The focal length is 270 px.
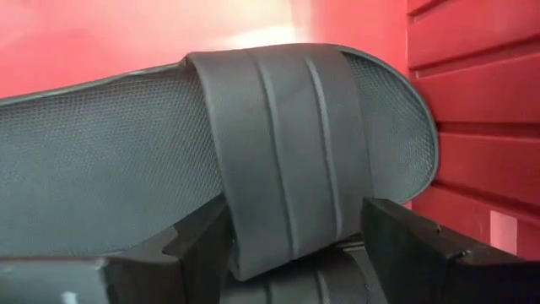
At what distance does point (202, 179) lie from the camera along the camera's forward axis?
0.385 ft

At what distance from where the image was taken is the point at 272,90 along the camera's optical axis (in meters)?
0.094

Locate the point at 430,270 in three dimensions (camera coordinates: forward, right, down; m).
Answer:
(0.064, 0.038, 0.028)

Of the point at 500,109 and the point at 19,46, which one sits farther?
the point at 19,46

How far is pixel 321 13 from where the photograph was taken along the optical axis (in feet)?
0.493

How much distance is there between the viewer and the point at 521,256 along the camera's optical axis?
10.6 centimetres

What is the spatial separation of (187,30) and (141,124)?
60mm

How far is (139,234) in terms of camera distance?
118 millimetres

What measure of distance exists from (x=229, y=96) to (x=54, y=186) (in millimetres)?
84

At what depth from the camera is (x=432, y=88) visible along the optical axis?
0.463 ft

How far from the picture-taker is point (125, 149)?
11.4cm

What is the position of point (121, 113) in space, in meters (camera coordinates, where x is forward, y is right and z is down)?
(0.112, -0.061, -0.016)

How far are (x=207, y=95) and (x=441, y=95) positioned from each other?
0.383ft

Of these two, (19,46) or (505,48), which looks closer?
(505,48)

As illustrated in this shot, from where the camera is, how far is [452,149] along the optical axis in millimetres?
134

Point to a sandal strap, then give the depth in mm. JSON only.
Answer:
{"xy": [291, 152], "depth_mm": 98}

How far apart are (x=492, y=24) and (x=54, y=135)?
0.595ft
